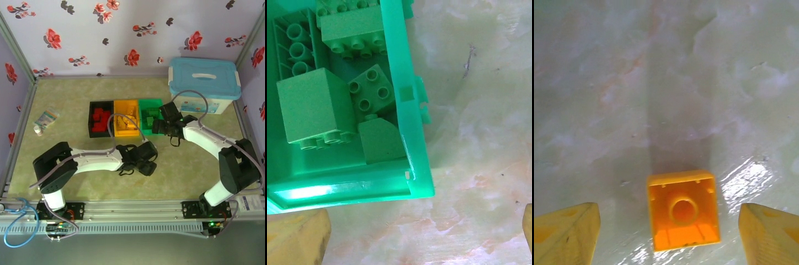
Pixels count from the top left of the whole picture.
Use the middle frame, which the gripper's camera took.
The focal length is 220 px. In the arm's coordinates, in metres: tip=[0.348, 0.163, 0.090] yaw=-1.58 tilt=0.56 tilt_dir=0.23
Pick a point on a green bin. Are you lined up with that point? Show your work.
Green bin: pixel (409, 110)
Spot straight below the gripper: (440, 189)
Error right in the picture ≈ -0.006 m
Error up in the picture ≈ 0.046 m
Picture right, in the arm's axes = (cos(yaw), sin(yaw)) = (cos(-1.58), sin(-1.58)) = (-0.009, -1.000)
Picture up, in the arm's axes = (-sin(yaw), cos(yaw)) = (1.000, -0.009)
Move = error right × picture right + error up × picture up = -0.006 × (-0.009, -1.000) + 0.046 × (1.000, -0.009) = (0.046, 0.006) m
Goal = tip + move = (0.348, 0.163) + (0.046, 0.006) = (0.394, 0.169) m
Length of the move = √(0.046² + 0.006²) = 0.046 m
Lined up (within 0.02 m)? 0.046 ≥ 0.02, so no
